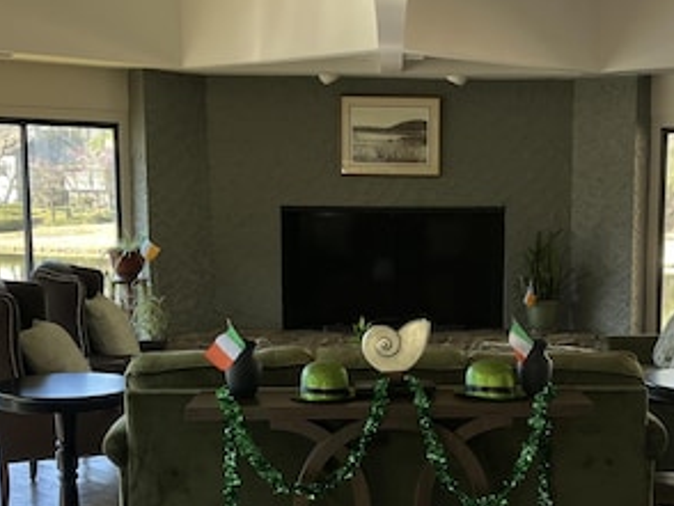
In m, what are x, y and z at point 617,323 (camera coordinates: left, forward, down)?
(-2.54, 9.31, 0.64)

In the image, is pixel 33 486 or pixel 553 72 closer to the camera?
pixel 33 486

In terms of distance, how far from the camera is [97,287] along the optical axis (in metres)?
8.17

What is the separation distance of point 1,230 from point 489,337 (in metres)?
4.26

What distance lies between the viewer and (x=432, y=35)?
784 cm

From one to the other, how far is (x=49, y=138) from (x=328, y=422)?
5.74 m

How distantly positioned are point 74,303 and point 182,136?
2653 mm

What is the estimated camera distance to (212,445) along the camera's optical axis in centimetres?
451

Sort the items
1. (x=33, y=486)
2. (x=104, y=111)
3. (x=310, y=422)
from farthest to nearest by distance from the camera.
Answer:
(x=104, y=111)
(x=33, y=486)
(x=310, y=422)

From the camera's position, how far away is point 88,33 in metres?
8.53

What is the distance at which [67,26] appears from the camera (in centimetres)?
842

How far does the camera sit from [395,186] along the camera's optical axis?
31.8ft

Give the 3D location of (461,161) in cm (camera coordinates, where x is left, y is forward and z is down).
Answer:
(-115, 964, -83)

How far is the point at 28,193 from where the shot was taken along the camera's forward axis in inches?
366

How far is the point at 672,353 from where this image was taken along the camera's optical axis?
644cm

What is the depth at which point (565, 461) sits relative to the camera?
4.47 m

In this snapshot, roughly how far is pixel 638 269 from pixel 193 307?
13.2ft

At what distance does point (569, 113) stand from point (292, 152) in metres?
2.56

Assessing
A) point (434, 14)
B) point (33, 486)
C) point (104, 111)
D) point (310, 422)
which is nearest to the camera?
point (310, 422)

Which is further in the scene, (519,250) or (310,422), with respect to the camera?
(519,250)

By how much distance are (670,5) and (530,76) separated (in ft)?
4.79

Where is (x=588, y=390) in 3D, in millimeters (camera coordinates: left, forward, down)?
(-1090, 4471, 596)

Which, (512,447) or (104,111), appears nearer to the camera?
(512,447)
